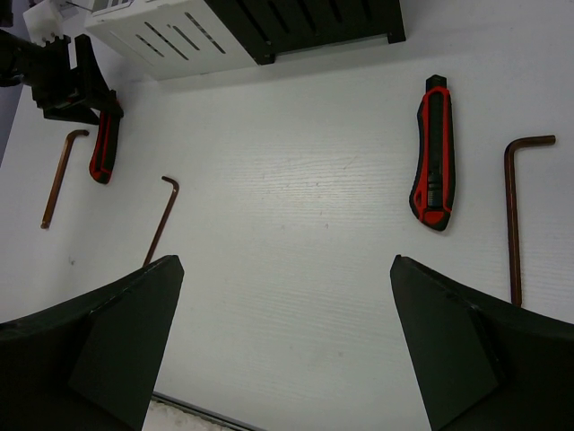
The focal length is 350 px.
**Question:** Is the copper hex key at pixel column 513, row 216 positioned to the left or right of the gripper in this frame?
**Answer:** right

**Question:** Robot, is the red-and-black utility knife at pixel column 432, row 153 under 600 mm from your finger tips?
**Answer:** yes

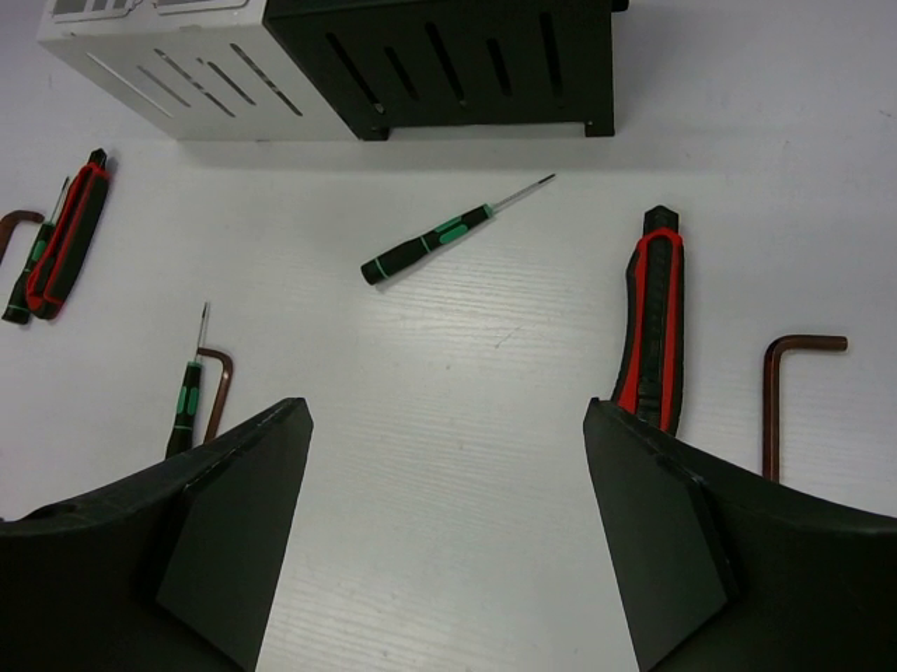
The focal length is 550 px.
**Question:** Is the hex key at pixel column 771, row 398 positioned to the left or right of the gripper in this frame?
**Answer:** right

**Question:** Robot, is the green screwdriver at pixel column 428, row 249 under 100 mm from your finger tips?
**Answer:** no

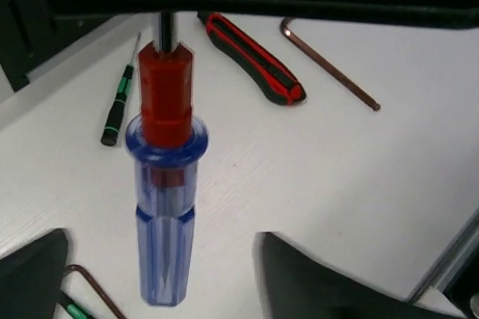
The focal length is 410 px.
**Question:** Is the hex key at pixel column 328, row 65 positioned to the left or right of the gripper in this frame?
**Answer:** right

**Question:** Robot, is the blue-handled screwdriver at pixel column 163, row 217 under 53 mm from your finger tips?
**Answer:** yes

